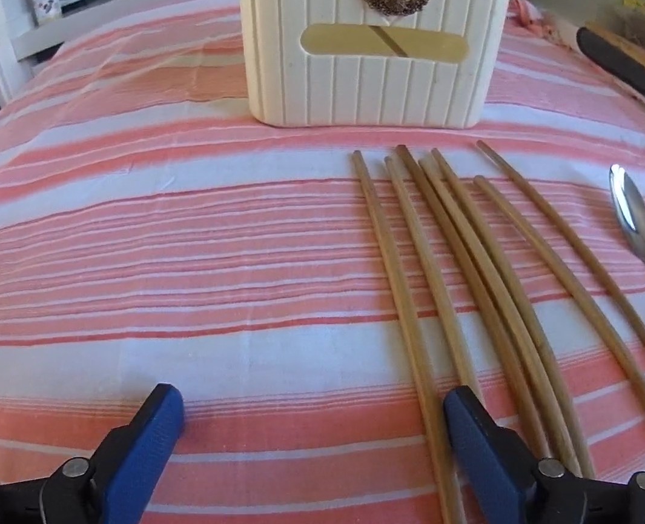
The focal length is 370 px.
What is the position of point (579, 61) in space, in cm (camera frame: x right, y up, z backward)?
(41.8, 33.5, -43.6)

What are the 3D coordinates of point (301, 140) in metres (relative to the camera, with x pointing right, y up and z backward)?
(-0.012, 0.071, -0.209)

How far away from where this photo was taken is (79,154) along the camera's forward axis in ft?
0.68

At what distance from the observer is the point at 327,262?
0.496ft

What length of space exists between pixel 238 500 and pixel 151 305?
0.265 ft

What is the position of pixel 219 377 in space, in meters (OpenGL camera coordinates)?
(-0.034, -0.038, -0.118)

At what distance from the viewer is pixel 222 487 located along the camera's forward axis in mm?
94

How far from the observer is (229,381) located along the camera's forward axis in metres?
0.12

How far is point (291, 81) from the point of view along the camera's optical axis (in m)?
0.20

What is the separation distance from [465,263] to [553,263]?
0.05 m

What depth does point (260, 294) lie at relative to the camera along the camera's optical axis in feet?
0.46

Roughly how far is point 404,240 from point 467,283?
3.3cm

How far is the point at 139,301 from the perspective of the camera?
0.14 m

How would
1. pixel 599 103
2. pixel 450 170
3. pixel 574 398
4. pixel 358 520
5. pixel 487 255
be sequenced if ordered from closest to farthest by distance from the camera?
pixel 358 520, pixel 574 398, pixel 487 255, pixel 450 170, pixel 599 103

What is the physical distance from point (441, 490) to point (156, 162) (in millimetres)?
210

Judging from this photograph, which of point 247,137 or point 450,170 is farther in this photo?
point 247,137

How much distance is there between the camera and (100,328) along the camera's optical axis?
12.7 centimetres

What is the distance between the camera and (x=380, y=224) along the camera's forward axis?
0.539 feet

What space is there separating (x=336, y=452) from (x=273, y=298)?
0.201 feet

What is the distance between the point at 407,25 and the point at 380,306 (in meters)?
0.15

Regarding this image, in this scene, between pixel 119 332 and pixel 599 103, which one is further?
pixel 599 103

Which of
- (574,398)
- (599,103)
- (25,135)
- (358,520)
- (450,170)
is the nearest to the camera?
(358,520)

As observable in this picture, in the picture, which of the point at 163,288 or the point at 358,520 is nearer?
the point at 358,520
